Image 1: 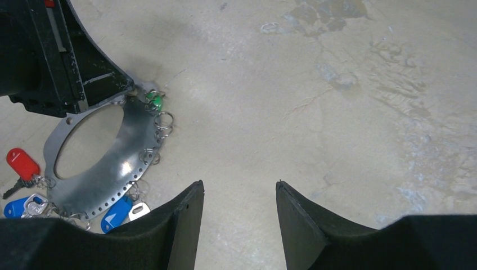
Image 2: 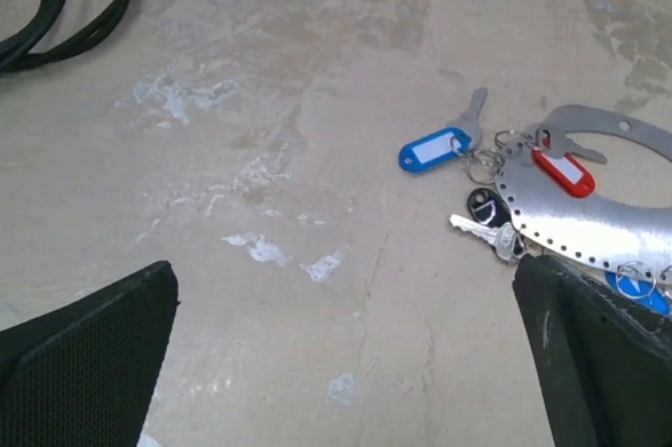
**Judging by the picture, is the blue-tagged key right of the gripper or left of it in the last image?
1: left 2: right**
2

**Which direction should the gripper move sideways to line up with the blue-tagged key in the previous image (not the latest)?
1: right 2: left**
2

